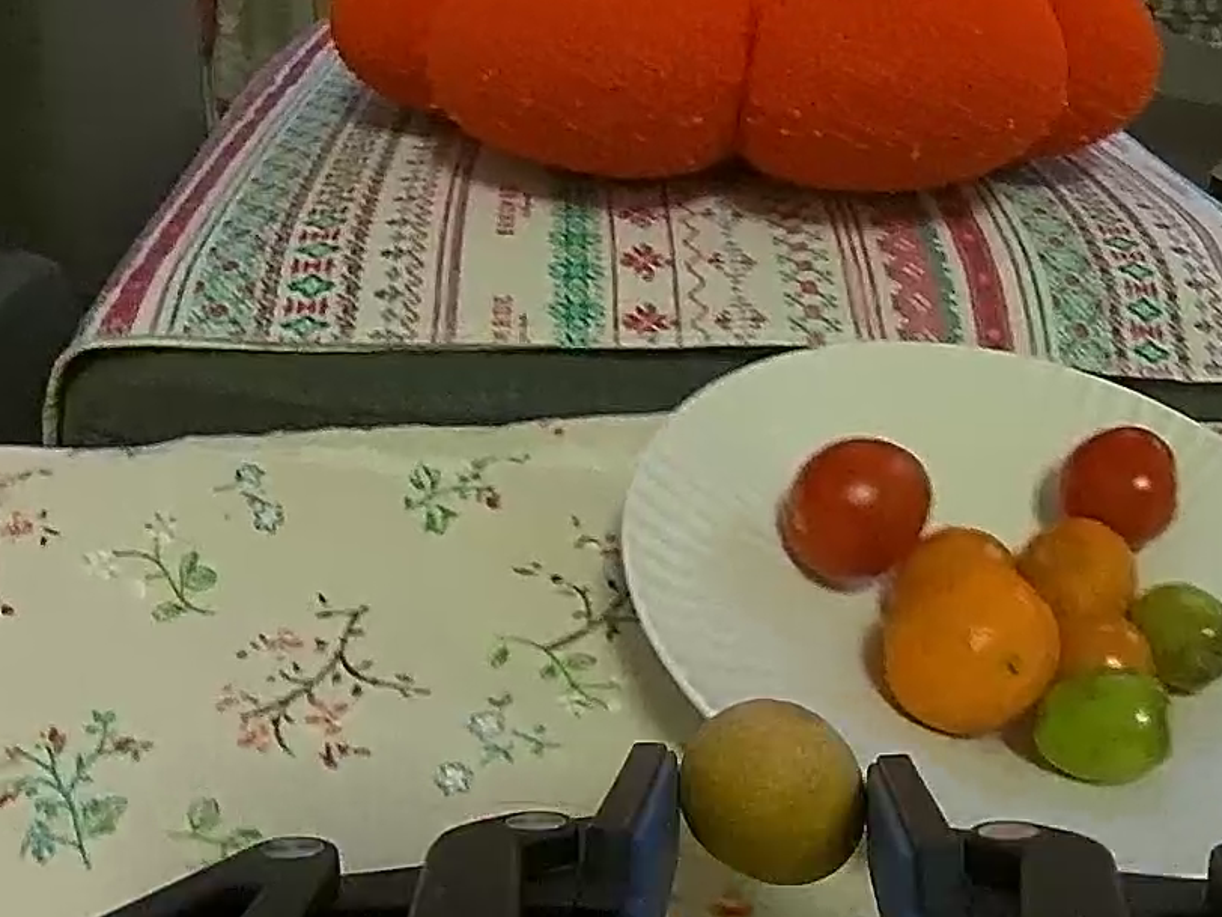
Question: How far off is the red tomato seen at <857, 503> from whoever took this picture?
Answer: Approx. 296 millimetres

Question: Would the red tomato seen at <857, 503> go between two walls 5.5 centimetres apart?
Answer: Yep

